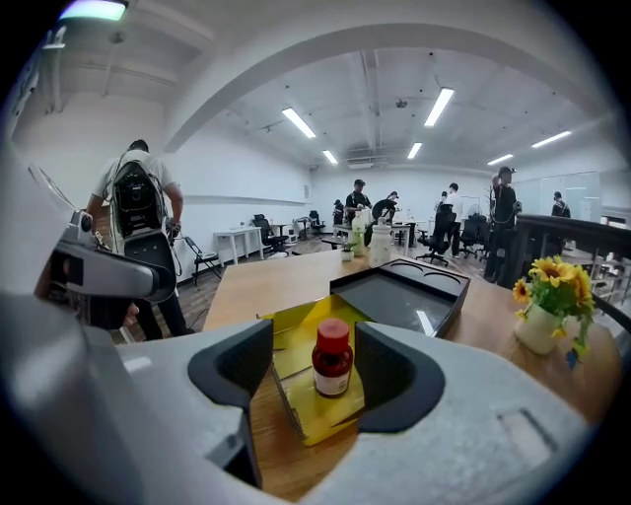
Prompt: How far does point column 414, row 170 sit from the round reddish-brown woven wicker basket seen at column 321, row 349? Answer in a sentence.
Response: I don't see the round reddish-brown woven wicker basket anywhere in the frame.

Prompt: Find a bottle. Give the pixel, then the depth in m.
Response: column 333, row 361, 0.12 metres

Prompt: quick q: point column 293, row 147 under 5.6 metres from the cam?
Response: yes

